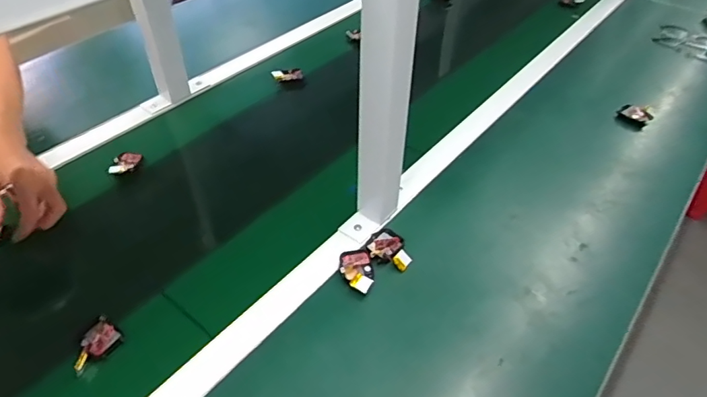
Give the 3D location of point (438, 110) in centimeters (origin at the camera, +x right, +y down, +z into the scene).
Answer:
(27.7, -28.8, 162.5)

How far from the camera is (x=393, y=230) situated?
611mm

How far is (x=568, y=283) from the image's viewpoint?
1.883 ft

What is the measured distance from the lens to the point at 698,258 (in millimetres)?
1423

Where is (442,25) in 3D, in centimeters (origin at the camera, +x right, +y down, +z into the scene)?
(24.8, -48.4, 139.1)

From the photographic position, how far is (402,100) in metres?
0.52

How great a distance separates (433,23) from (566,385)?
1113 mm

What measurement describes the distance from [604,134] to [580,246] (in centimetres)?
24.3

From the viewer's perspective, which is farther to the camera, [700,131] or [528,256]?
[700,131]

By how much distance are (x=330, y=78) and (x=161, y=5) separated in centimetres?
28.4

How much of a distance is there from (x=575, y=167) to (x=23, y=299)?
3.379 ft

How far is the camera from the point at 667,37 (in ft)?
3.02

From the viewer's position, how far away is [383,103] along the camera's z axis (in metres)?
0.52

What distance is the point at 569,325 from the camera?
542mm

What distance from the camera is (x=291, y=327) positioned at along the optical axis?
527 mm

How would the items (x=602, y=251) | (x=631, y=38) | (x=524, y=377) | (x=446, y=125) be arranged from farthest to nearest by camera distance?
(x=446, y=125), (x=631, y=38), (x=602, y=251), (x=524, y=377)

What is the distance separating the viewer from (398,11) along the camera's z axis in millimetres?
445

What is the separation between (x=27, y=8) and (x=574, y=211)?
2.013 ft

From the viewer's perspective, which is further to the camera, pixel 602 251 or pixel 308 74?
pixel 308 74

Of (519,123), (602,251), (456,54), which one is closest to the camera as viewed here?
(602,251)

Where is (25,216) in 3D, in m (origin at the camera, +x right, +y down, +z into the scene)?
(-0.406, 0.022, 0.614)

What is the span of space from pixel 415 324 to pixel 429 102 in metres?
1.19

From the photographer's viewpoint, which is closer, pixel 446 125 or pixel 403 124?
pixel 403 124
